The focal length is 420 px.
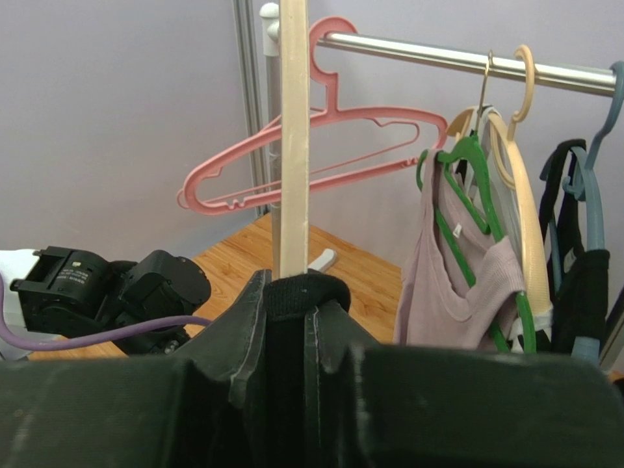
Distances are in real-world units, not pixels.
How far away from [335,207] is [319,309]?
37.45 inches

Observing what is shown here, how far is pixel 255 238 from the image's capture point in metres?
1.096

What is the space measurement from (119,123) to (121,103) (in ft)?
0.133

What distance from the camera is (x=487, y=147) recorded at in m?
0.452

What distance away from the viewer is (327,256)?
100.3cm

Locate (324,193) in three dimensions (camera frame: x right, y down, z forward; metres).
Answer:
(0.028, -0.102, 1.059)

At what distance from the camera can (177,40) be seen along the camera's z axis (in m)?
0.863

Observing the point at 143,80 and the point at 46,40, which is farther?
the point at 143,80

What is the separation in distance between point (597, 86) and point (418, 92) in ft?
1.403

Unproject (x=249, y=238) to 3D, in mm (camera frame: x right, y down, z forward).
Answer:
(-167, 11, 1103)

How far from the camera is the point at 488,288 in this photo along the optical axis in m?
0.354

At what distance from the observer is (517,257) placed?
0.367 m

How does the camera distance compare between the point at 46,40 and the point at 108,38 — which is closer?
the point at 46,40

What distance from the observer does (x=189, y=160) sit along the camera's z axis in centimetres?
99.6

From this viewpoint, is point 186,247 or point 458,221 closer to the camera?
point 458,221

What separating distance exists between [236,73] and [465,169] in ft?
2.312

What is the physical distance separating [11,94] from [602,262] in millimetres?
846

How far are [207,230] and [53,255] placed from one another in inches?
28.20

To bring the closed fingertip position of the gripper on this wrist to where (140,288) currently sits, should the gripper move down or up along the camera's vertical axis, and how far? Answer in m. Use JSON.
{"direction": "down", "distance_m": 0.034}

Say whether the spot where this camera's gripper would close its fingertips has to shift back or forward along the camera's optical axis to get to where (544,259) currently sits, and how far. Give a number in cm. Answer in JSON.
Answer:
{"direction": "forward", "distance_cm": 20.4}

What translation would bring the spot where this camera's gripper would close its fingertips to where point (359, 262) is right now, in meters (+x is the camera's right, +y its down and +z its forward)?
(0.121, 0.053, 0.863)

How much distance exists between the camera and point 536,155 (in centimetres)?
67.9

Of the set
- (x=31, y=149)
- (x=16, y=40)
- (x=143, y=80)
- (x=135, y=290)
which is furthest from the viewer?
(x=143, y=80)

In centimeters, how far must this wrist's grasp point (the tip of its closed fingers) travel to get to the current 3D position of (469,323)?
30.4

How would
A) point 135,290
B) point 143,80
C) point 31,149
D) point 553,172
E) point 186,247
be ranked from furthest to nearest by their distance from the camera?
point 186,247 > point 143,80 > point 31,149 > point 553,172 > point 135,290

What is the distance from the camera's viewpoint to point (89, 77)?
758mm

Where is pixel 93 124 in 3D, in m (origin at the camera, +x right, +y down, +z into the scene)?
(-0.430, -0.216, 0.794)
